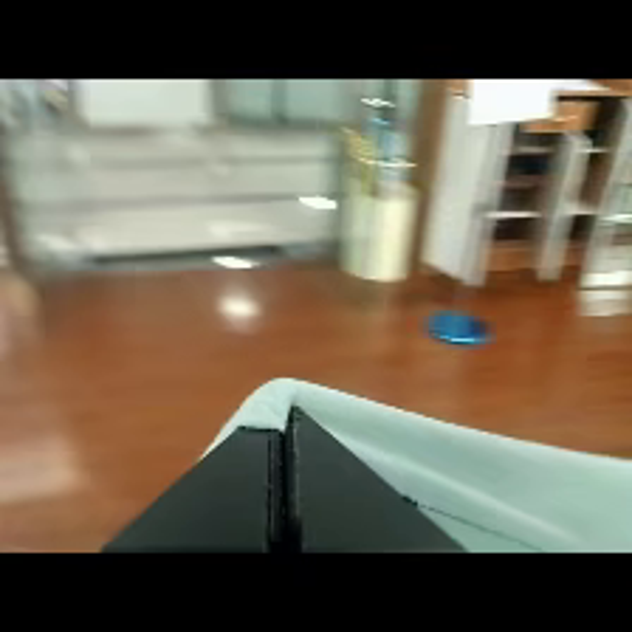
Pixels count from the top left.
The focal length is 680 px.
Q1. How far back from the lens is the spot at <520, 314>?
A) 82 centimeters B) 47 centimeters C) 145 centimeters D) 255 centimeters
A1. C)

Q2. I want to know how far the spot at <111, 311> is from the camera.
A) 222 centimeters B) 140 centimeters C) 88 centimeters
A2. B)

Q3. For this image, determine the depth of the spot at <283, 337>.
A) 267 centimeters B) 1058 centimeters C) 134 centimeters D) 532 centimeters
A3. C)

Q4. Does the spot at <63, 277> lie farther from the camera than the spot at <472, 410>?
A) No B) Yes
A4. B)

